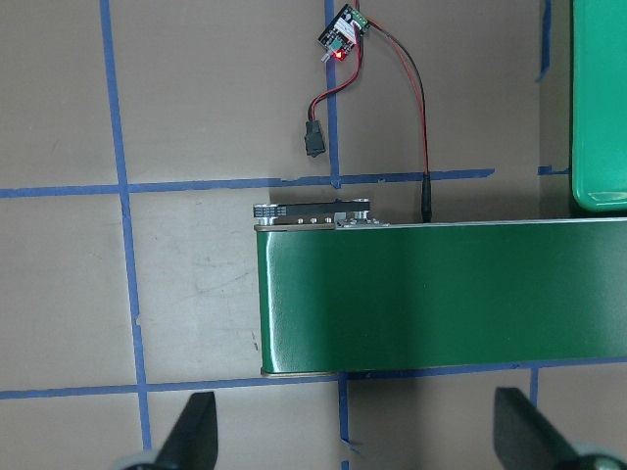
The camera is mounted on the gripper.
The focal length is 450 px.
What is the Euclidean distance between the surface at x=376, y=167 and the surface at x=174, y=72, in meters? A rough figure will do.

about 0.25 m

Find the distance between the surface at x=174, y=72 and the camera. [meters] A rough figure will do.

about 0.50 m

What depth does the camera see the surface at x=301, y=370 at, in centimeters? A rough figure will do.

about 47 cm

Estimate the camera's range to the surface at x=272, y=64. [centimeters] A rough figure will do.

about 50 cm

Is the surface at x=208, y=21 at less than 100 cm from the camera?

yep

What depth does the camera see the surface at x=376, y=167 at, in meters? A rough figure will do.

about 0.52 m

